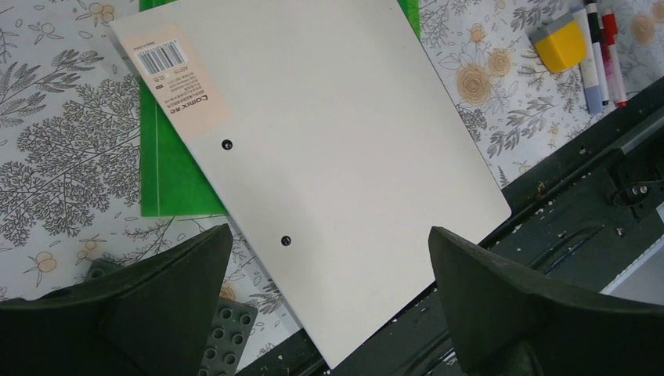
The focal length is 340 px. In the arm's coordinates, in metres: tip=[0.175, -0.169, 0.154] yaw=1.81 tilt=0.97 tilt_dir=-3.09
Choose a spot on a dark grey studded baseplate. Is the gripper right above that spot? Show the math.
Dark grey studded baseplate: at (233, 317)
Where the gripper would land: (290, 226)
Error right in the picture ≈ -0.042 m
Error up in the picture ≈ -0.072 m
Picture right, in the arm's axes = (cos(yaw), sin(yaw)) = (cos(1.81), sin(1.81)) = (-0.237, 0.972)
Picture up, in the arm's axes = (-sin(yaw), cos(yaw)) = (-0.972, -0.237)
Move = error right × picture right + error up × picture up = -0.042 × (-0.237, 0.972) + (-0.072) × (-0.972, -0.237) = (0.080, -0.024) m
Target = tip + move = (0.175, -0.169) + (0.080, -0.024) = (0.255, -0.193) m
Distance to move = √(0.080² + (-0.024)²) = 0.084 m
Lined up (within 0.02 m)? 0.084 ≥ 0.02, so no
